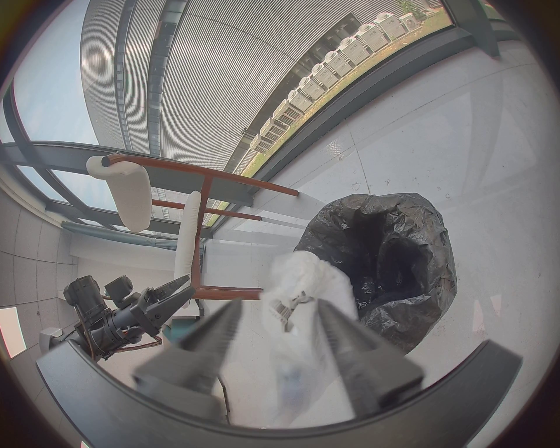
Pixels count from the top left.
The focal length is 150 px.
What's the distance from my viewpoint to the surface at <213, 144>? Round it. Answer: 27 inches, roughly.
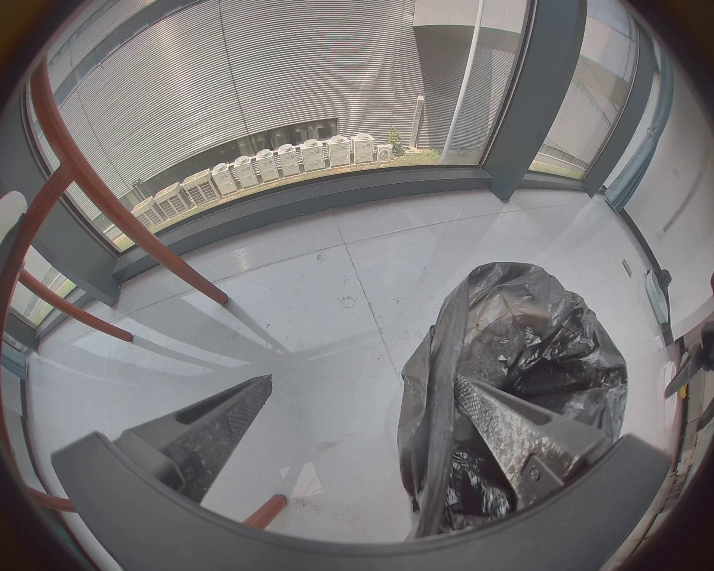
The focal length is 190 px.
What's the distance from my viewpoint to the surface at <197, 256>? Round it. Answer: 18 inches, roughly.
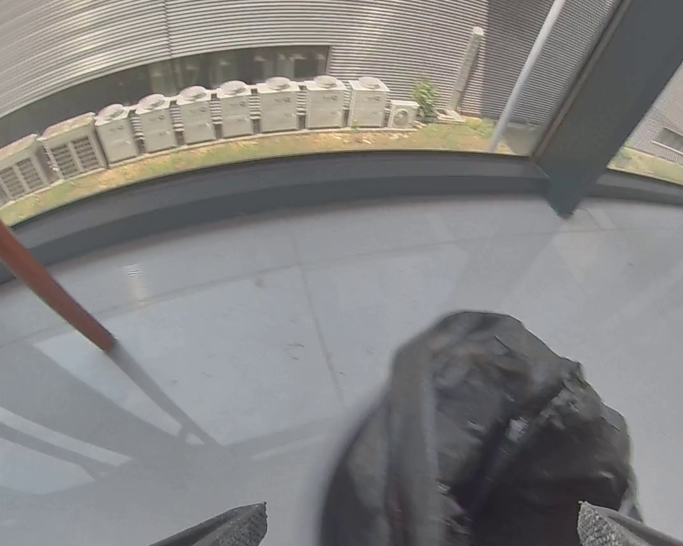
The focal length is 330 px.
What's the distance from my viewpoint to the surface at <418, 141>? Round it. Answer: 27 inches, roughly.
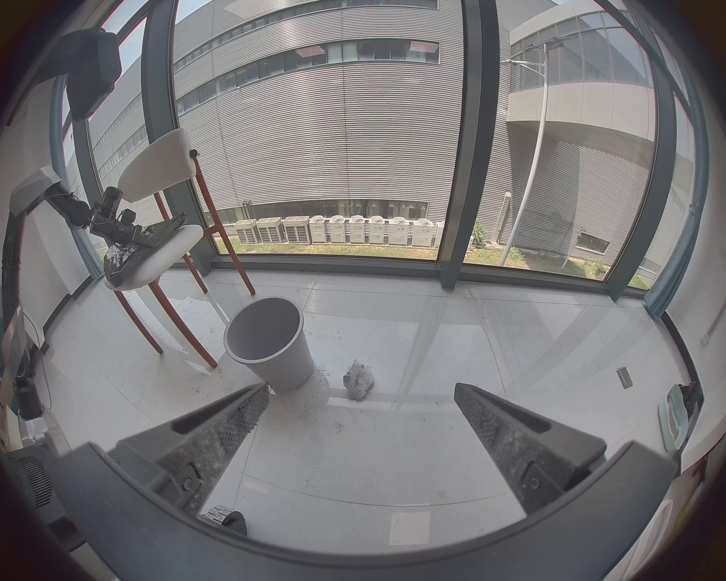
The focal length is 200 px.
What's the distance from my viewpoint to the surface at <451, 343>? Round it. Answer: 27 inches, roughly.
